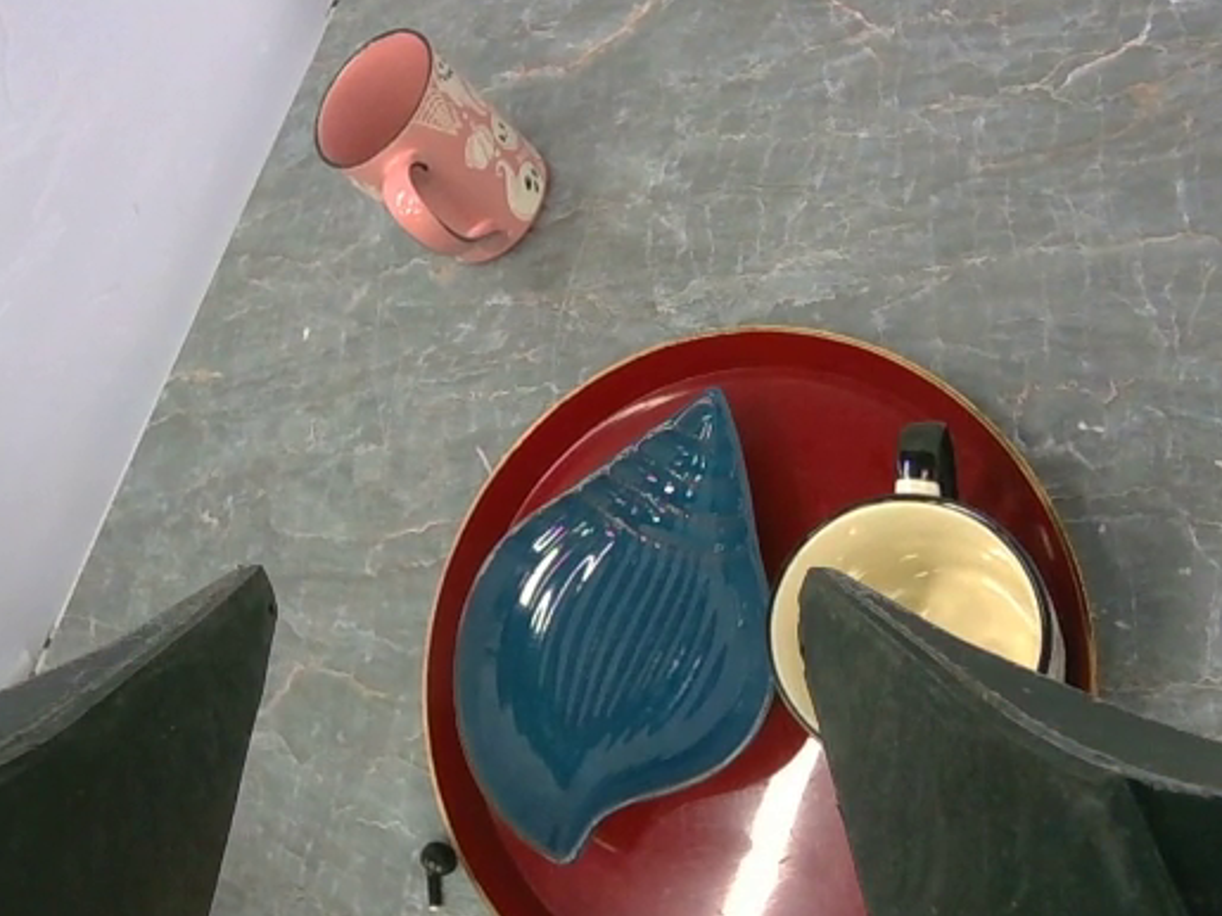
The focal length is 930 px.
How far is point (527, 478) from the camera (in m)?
0.496
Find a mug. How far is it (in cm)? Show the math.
Location: (485, 210)
Edges: (342, 67), (515, 240)
Size in the image = sqrt((515 - 342)^2 + (240 - 67)^2) = 245 px
Physical size: about 13.8 cm
Depth = focal length * physical size / size in the image = 930 * 13.8 / 245 = 52.4 cm
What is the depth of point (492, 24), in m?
0.660
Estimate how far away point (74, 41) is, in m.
0.712
